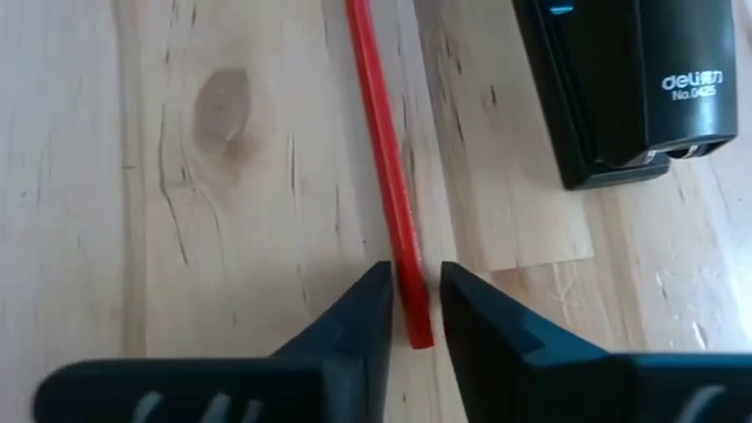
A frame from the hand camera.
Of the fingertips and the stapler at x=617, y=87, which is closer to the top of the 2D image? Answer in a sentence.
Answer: The stapler at x=617, y=87 is closer to the top edge than the fingertips.
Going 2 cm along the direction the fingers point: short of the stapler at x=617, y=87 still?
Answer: no
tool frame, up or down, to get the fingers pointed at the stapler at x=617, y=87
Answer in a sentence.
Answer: In the gripper frame, the vertical direction toward the stapler at x=617, y=87 is up.
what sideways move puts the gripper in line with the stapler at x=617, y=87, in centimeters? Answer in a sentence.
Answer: The sideways correction needed to align the end effector with the stapler at x=617, y=87 is 5.1 cm to the right.
